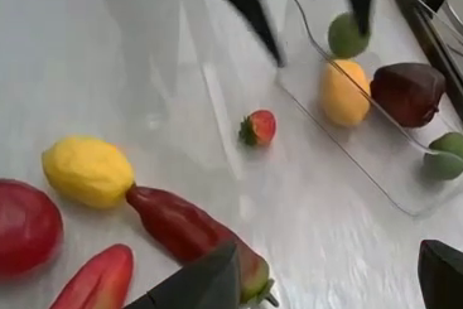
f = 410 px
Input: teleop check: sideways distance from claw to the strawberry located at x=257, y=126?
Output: left 0.04 metres
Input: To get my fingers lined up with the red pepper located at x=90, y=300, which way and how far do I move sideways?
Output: left 0.14 metres
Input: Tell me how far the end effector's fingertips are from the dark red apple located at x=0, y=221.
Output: 0.23 metres
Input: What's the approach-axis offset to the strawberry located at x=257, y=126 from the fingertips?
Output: 0.28 metres
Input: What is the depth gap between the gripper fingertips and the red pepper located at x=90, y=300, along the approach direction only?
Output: 0.13 metres
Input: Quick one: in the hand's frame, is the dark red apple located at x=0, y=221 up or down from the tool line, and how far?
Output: down 0.05 metres
